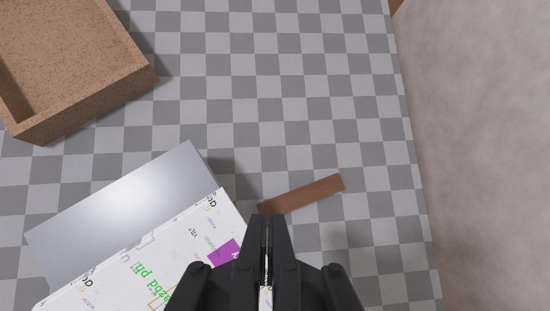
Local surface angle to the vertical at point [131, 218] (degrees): 90°
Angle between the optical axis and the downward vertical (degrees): 14°
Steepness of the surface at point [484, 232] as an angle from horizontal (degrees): 90°
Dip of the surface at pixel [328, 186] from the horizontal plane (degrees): 0°
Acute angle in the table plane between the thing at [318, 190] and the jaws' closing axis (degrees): 22°
